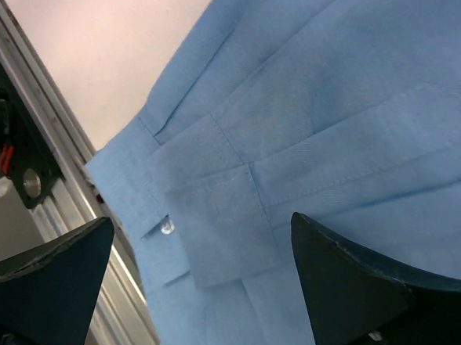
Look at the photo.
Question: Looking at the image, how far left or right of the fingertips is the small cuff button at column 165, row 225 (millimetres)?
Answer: 27 millimetres to the left.

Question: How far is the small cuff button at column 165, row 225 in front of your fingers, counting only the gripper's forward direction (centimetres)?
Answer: 3.8 centimetres.

